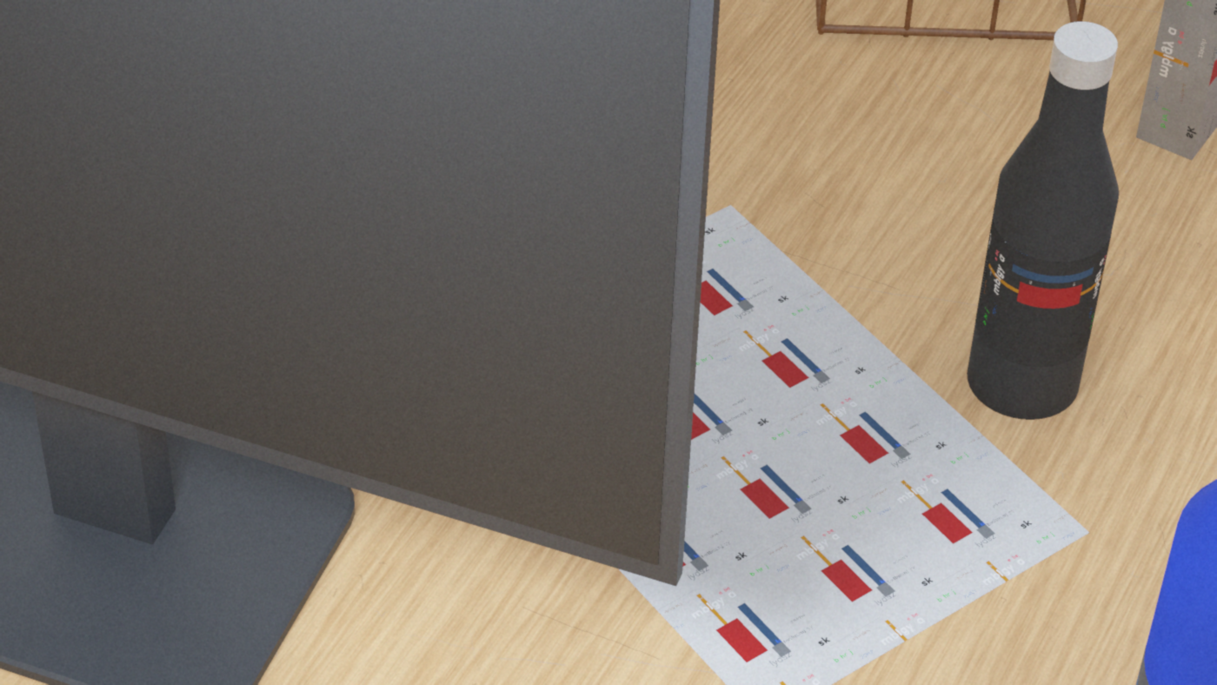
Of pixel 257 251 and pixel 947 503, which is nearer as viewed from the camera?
pixel 257 251

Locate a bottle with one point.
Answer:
(1049, 239)

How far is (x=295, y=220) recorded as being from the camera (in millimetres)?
1168

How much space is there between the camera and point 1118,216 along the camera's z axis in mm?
1585

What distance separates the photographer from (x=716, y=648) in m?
1.359

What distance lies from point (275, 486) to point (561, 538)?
0.221 meters

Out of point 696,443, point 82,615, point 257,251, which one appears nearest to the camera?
point 257,251

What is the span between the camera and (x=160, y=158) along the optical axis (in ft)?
3.847

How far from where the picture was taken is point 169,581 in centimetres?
136.8

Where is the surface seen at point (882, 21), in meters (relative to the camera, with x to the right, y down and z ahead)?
(0.167, -0.196, 1.703)

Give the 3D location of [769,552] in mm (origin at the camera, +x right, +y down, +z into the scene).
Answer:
(81, 105, 1403)

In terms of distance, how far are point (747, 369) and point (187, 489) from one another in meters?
0.304

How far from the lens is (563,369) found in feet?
3.843

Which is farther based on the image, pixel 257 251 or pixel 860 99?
pixel 860 99

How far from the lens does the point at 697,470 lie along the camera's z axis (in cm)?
144.0

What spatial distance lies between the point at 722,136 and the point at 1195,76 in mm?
271

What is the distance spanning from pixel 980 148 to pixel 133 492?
55.0 centimetres

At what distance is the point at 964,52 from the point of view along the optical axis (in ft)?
5.523
